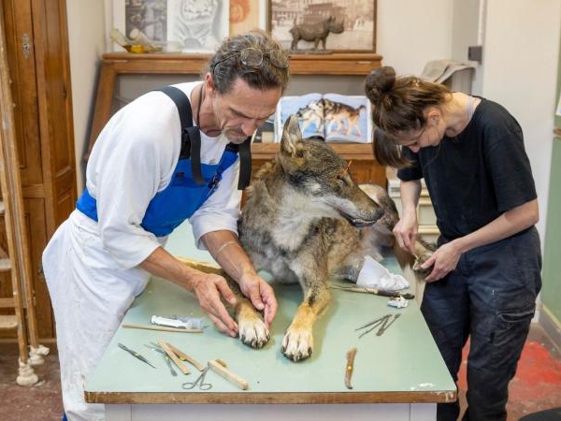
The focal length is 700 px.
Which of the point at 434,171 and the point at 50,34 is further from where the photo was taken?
the point at 50,34

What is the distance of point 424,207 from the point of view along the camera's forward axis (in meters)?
4.25

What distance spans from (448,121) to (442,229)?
18.9 inches

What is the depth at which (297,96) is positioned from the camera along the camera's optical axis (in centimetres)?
453

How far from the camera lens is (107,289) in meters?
2.22

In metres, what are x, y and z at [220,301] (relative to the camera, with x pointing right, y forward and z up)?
(-0.18, 2.06, -0.27)

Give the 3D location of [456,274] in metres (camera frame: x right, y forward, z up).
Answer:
(0.63, 2.49, -0.23)

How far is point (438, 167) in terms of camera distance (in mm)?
2395

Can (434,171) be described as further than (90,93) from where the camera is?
No

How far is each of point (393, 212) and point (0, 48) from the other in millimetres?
2131

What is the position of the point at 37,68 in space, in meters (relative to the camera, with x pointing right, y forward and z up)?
(-1.29, 3.76, 0.75)

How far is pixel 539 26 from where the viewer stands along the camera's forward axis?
408 centimetres

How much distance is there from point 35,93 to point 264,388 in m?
2.64

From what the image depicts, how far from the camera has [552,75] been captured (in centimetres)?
412

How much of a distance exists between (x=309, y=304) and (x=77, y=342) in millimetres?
758

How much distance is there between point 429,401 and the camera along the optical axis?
1732mm

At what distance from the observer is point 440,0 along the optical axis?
4.82 meters

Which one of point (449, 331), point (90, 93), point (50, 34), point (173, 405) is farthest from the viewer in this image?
point (90, 93)

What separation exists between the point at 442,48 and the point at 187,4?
180cm

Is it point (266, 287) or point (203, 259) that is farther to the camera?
point (203, 259)

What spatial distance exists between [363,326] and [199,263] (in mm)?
767

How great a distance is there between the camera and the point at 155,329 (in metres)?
2.08

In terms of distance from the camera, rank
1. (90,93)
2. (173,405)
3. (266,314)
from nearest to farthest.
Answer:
(173,405)
(266,314)
(90,93)
